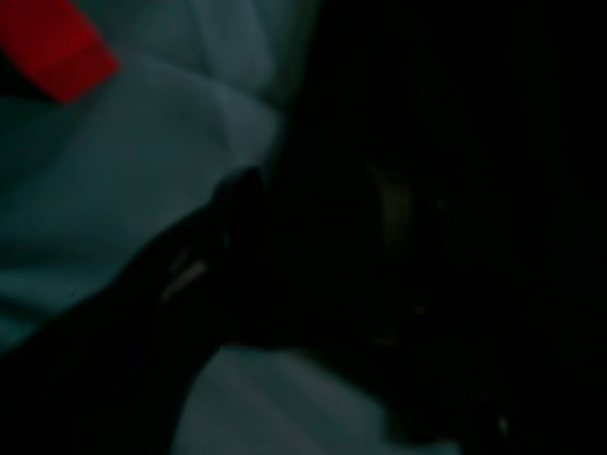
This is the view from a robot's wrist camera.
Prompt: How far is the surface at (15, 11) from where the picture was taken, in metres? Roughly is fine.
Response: Around 0.16 metres.

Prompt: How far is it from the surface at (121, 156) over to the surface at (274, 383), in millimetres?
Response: Around 124 millimetres.

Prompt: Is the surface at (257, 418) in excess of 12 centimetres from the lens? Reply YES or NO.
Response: YES.

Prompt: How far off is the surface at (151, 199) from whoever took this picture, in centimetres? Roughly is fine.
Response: Around 19 centimetres.

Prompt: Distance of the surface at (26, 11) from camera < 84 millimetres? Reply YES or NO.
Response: NO.

